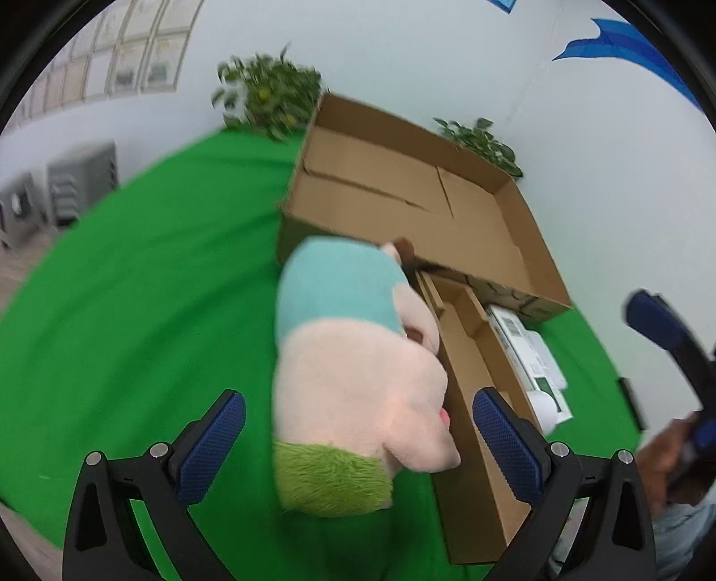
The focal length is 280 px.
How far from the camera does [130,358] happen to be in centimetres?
20.0

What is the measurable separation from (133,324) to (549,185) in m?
1.257

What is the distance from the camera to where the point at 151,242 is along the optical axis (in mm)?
299

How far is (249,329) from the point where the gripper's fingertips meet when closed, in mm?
193

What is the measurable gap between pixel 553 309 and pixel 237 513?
504 mm

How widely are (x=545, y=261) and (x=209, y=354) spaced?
1.862ft

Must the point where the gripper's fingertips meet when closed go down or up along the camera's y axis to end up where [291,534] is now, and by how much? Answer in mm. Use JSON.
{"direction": "down", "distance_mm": 143}

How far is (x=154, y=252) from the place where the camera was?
29.1 cm

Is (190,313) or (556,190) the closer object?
(190,313)

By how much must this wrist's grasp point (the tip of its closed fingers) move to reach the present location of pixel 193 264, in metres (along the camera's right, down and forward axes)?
(-0.208, -0.094, 0.174)

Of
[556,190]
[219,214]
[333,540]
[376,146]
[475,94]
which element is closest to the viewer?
[333,540]

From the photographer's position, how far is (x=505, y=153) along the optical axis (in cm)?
105.3

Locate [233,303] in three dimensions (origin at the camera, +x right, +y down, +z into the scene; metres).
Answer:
(-0.142, -0.009, 0.293)

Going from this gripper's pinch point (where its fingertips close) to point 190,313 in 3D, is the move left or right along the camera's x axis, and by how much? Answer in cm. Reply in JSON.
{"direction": "left", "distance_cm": 18.2}

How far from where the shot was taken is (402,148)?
1.685 feet

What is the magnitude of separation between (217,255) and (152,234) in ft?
0.385

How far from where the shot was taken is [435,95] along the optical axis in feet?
3.198

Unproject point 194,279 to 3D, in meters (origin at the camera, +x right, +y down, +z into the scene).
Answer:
(-0.197, -0.037, 0.290)

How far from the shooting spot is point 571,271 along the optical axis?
72.0 cm

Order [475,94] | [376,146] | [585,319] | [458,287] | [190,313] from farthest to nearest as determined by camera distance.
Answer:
[475,94]
[585,319]
[376,146]
[458,287]
[190,313]

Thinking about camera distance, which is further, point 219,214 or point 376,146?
point 376,146

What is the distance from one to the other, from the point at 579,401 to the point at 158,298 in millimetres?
744

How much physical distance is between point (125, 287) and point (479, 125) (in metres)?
1.504

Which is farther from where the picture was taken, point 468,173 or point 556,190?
point 556,190

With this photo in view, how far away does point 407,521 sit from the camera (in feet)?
0.632

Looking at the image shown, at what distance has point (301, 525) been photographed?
0.170m

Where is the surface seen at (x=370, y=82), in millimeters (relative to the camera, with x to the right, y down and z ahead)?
(55, -1034, 937)
